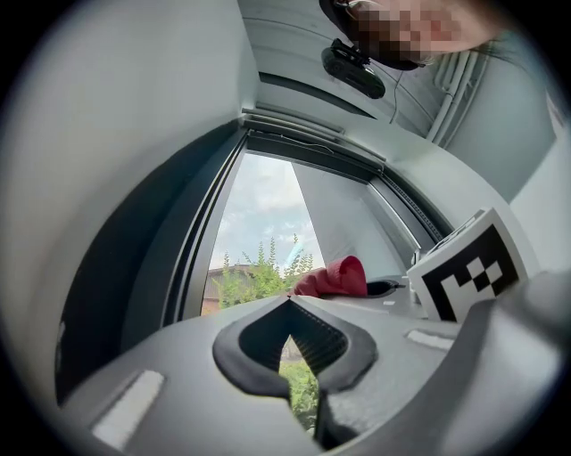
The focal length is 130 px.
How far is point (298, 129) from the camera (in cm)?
46.0
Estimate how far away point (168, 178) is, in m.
0.106
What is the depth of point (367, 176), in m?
0.616
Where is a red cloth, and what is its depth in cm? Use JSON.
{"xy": [335, 279], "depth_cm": 15.0}
